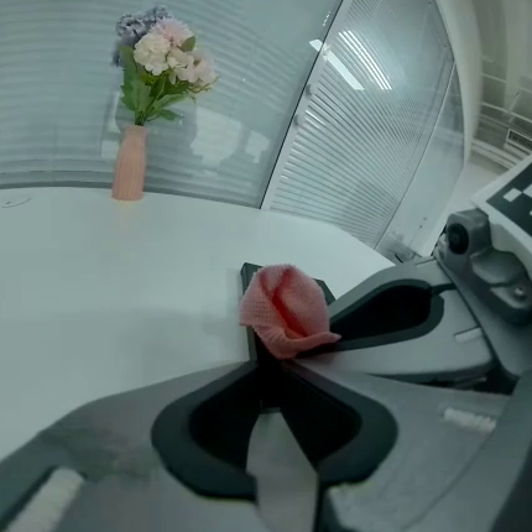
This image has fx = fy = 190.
To pick up the pink cloth located at [285, 306], how wide is it across? (in millimeters) Return JSON.
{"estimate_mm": 47}
